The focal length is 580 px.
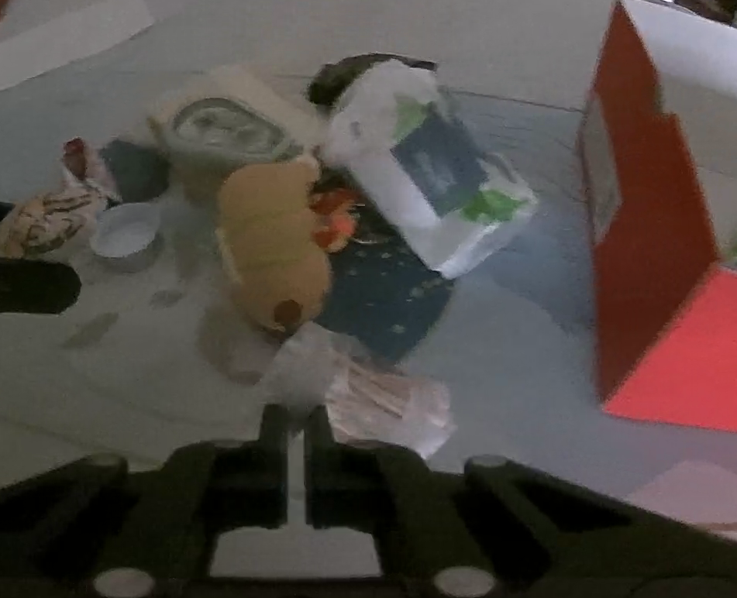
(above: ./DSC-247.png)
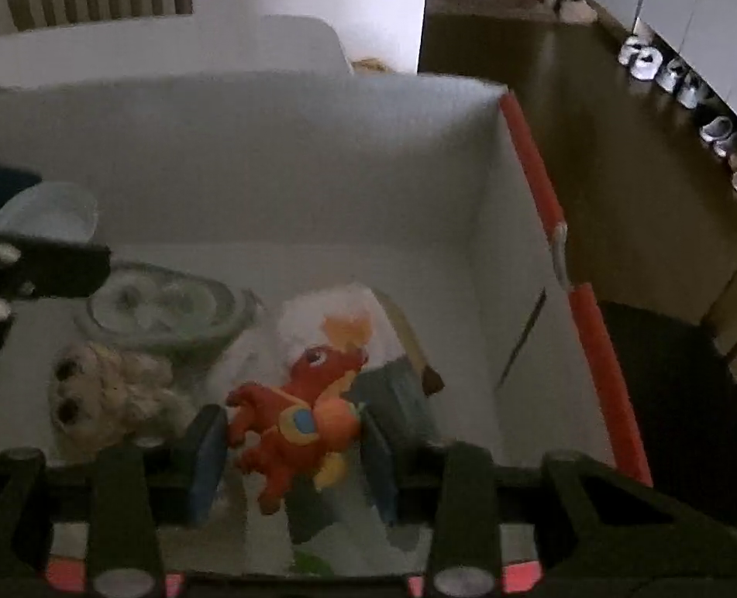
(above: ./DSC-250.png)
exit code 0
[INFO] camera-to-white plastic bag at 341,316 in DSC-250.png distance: 20.1 cm
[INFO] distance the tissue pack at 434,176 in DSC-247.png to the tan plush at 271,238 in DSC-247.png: 9.1 cm
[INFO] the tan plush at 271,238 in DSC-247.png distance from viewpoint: 24.4 cm
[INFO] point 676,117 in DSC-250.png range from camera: 192.9 cm
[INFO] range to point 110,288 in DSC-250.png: 24.8 cm
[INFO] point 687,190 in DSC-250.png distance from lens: 164.7 cm
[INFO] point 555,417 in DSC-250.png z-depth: 20.2 cm
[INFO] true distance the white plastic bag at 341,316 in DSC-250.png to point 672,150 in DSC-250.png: 198.5 cm
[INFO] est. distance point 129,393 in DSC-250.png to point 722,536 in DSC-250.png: 21.0 cm
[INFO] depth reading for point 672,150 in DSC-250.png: 178.1 cm
